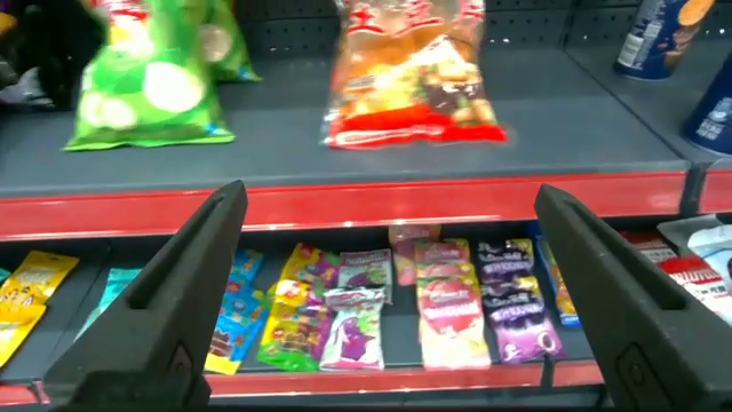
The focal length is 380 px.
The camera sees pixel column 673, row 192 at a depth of 34.4 cm.
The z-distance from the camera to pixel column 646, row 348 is 7.8 cm.
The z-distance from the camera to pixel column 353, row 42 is 37.7 cm.
